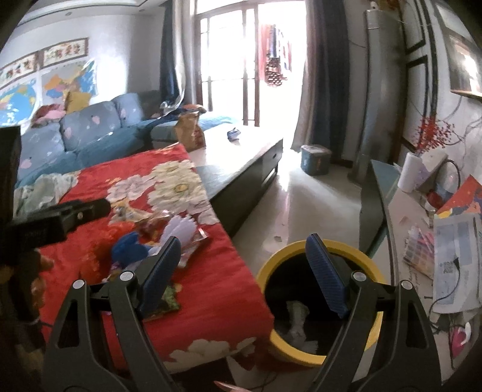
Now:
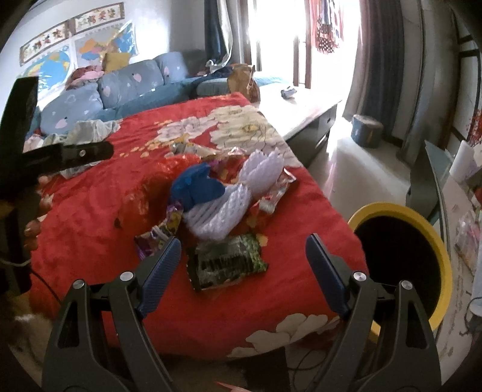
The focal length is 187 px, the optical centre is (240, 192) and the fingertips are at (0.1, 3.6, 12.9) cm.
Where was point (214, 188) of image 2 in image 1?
[140, 251]
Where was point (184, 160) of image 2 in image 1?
[121, 228]
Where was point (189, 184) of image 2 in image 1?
[124, 249]
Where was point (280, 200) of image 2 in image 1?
[191, 256]
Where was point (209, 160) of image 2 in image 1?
[142, 224]
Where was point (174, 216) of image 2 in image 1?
[115, 272]
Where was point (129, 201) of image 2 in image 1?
[86, 260]
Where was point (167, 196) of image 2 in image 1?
[110, 257]
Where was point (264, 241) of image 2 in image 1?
[179, 288]
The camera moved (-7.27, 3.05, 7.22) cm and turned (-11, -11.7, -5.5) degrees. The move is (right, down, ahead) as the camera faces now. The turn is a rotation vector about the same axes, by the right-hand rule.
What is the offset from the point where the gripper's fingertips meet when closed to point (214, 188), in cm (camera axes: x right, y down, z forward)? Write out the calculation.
Match in image 1: (140, 251)
Lens distortion: too large to triangulate
Estimated depth: about 20.2 cm
Right of the camera = (x - centre x) * depth / focal length = (214 - 240) * 20.2 / 187 = -2.8 cm
Down from the camera = (y - centre y) * depth / focal length = (188 - 192) * 20.2 / 187 = -0.4 cm
Offset = (right, down, depth) - fingertips = (-2.8, -0.4, 20.2) - (0.1, 3.6, 12.9) = (-2.9, -4.0, 7.3) cm
Between the fingers? no
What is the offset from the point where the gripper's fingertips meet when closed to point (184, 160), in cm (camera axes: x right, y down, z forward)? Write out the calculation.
Match in image 1: (121, 228)
Lens distortion: too large to triangulate
Estimated depth: about 22.9 cm
Right of the camera: about -7.2 cm
Down from the camera: about -4.1 cm
Offset = (right, down, depth) - fingertips = (-7.2, -4.1, 22.9) - (0.1, 3.6, 12.9) = (-7.3, -7.7, 10.0) cm
Between the fingers? no
